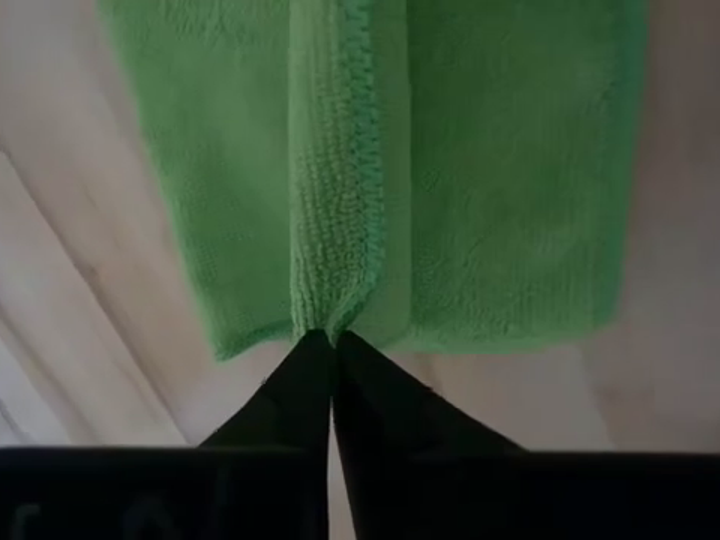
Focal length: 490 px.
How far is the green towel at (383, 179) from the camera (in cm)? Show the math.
Physical size ≈ 13.4 cm
Endpoints: (161, 179), (629, 179)
Size in the image = 629 − 161 = 468 px
Distance from the camera = focal length × physical size / size in the image = 490 × 13.4 / 468 = 14.0 cm
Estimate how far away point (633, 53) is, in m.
0.112
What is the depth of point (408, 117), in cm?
12.9
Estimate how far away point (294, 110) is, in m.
0.126
